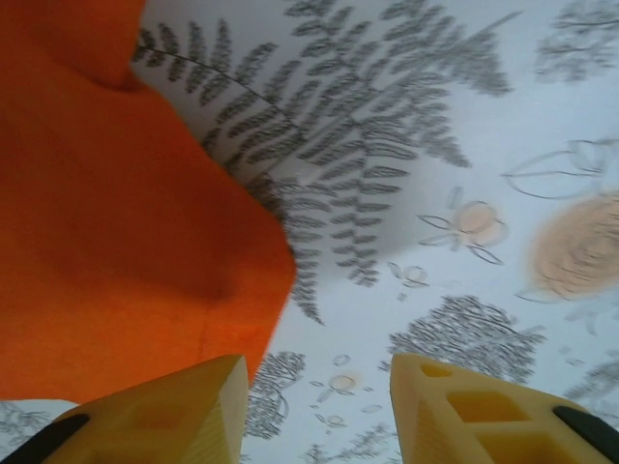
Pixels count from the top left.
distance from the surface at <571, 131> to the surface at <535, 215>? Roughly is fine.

Approximately 1 inch

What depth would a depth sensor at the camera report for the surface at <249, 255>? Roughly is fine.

Approximately 4 inches

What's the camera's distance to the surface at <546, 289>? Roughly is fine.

Approximately 5 inches

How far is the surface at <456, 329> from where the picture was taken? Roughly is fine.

Approximately 5 inches

